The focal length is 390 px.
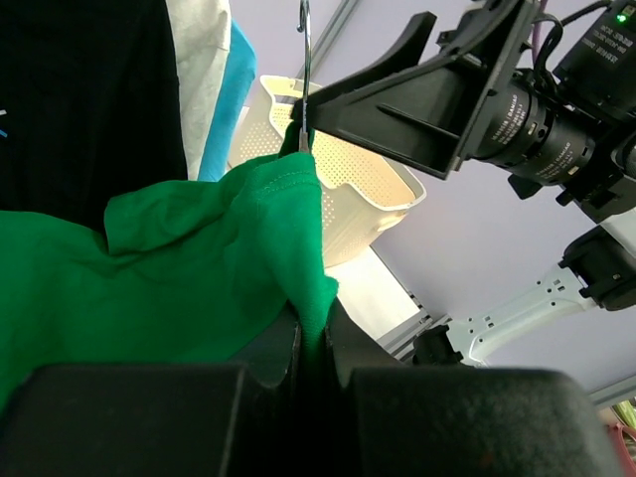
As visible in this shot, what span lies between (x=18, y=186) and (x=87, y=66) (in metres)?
0.127

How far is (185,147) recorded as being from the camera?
1.332ft

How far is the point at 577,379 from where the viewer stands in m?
0.784

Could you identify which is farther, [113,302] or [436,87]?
[113,302]

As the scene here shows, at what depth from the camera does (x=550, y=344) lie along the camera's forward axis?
80.5cm

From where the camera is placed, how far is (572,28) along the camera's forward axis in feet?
2.354

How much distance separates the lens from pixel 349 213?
67.2cm

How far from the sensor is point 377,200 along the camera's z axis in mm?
891

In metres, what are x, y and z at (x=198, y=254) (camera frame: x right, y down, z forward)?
(-0.103, 0.011, 0.329)

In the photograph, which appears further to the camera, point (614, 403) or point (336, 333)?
point (614, 403)

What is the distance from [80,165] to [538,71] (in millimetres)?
385

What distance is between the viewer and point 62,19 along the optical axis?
1.018 ft

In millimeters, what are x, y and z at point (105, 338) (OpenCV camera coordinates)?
(-183, 82, 329)

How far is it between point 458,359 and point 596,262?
0.748 feet

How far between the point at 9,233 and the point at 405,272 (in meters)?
0.820

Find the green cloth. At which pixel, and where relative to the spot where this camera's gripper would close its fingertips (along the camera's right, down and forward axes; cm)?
(199, 248), offset (-10.1, -1.3, 18.2)

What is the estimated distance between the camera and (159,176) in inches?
15.92

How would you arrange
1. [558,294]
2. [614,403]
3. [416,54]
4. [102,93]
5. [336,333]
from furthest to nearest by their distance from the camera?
[614,403] > [558,294] > [102,93] > [416,54] > [336,333]
